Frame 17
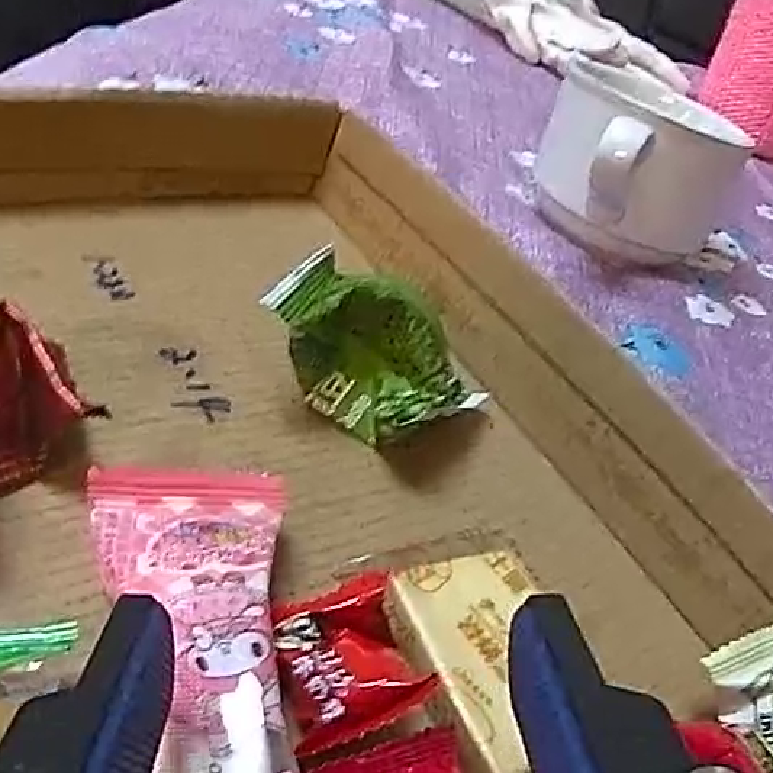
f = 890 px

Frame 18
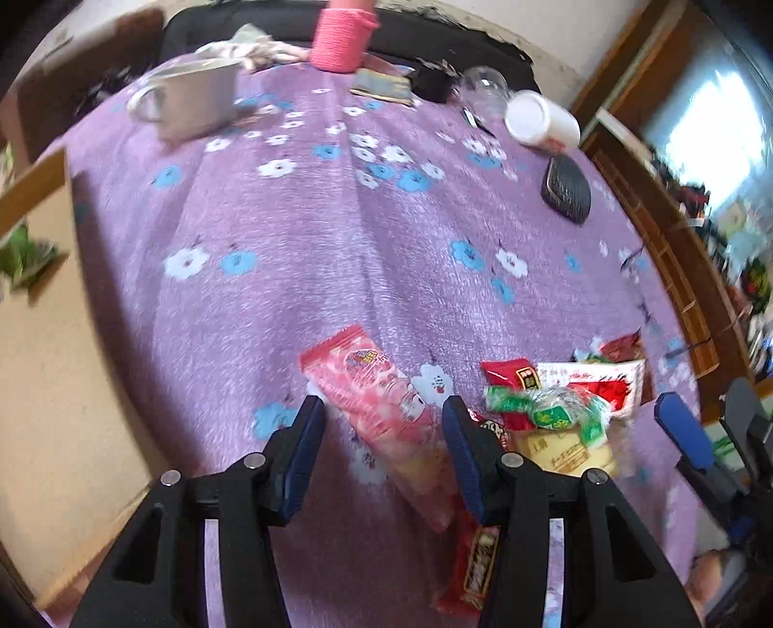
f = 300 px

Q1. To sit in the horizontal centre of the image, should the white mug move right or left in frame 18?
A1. Right

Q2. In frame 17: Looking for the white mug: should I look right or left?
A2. Right

